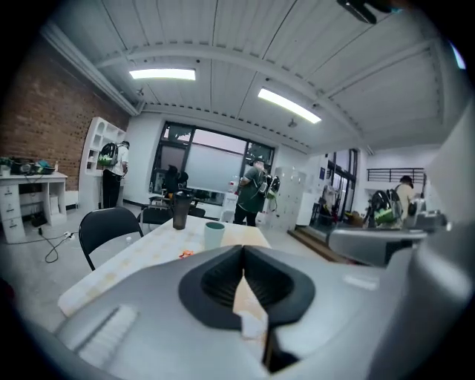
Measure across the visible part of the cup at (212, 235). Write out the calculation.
True size: about 6.8 cm
Edges: (204, 235), (223, 235)
Size in the image = 223 - 204 = 19 px
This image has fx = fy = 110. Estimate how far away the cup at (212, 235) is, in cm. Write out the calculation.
Depth = focal length * true size / size in the image = 110 * 6.8 / 19 = 39.4 cm
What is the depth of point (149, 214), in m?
1.272
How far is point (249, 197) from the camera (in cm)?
172.5
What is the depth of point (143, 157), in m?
2.429
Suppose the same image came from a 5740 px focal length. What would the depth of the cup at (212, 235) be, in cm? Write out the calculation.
Depth = focal length * true size / size in the image = 5740 * 6.8 / 19 = 2054.3 cm
